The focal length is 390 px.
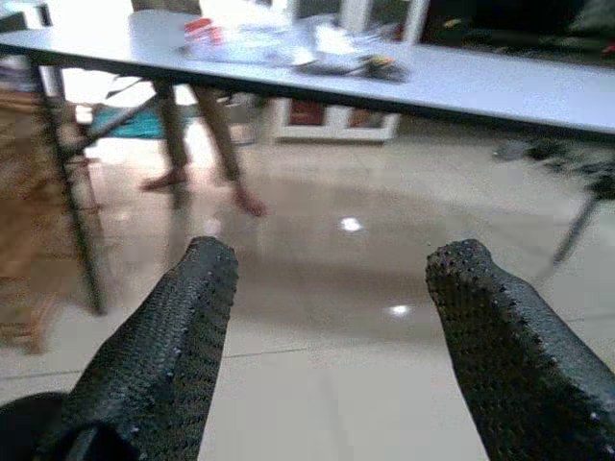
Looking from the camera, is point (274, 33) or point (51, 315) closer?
point (274, 33)

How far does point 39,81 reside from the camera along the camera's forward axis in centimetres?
73.3

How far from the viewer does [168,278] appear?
79 mm

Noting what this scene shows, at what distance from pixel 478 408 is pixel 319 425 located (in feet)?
3.055

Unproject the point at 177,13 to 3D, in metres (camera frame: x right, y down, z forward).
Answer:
(-0.396, -0.640, 1.173)

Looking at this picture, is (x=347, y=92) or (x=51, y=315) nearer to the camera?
(x=347, y=92)

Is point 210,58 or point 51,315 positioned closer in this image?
point 210,58

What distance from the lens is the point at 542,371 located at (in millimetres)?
60

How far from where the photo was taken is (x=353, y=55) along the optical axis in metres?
0.729

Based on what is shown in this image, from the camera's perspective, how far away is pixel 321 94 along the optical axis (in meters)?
0.660

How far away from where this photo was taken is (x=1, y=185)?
96.0 centimetres

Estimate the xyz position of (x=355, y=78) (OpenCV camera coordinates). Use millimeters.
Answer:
(87, -279, 736)

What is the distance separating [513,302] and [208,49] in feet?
2.468

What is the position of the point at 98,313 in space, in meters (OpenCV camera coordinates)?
(-0.583, 0.242, 1.081)

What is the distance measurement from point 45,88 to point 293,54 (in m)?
0.483

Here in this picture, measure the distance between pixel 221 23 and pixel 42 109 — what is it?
1.298ft

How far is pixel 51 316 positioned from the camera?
3.513ft

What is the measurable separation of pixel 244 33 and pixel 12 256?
2.244ft

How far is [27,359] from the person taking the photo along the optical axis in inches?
37.38

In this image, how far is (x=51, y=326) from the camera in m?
1.042
